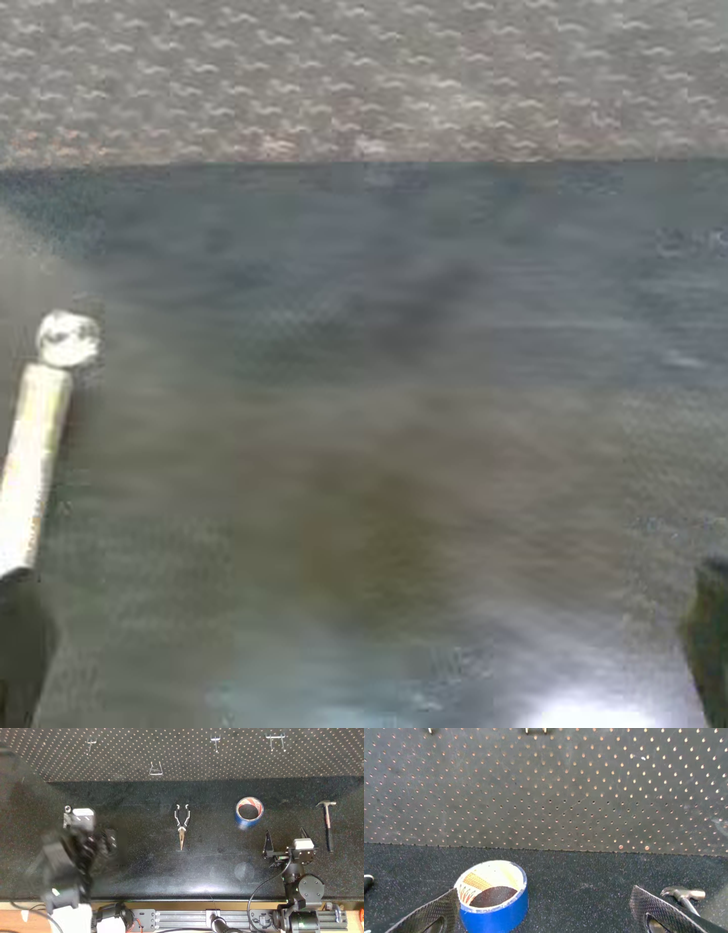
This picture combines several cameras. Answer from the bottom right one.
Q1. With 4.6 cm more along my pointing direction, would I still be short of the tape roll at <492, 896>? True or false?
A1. True

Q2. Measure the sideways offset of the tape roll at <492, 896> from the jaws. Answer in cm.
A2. 8.7 cm left

